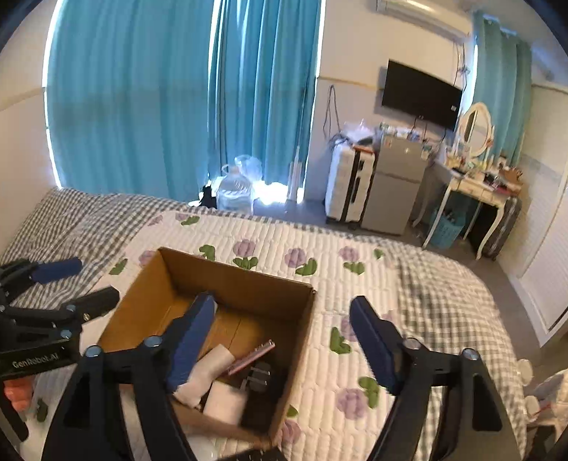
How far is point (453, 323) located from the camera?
301 millimetres

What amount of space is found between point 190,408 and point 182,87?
1.76 m

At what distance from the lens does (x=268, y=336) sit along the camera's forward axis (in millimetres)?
296

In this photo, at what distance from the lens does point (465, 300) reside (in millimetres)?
340

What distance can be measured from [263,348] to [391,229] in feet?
5.76

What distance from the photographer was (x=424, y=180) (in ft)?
5.35

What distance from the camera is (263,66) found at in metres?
1.57

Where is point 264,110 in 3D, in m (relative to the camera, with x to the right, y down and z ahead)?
(-0.175, -1.071, 1.806)

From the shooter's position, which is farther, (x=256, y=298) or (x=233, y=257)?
(x=233, y=257)

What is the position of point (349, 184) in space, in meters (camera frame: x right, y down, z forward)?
(0.475, -0.333, 1.574)

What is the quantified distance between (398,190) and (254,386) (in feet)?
5.50

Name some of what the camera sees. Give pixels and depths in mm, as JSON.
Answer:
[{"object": "pink phone", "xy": [252, 356], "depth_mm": 223}, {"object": "black adapter", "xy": [259, 375], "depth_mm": 207}]

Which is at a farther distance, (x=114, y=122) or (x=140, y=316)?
(x=114, y=122)

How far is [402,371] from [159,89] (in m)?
1.58

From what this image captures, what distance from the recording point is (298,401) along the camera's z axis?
225 millimetres

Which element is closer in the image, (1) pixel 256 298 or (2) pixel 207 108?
(1) pixel 256 298

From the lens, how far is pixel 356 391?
0.761ft

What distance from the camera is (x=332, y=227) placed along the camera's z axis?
5.935ft
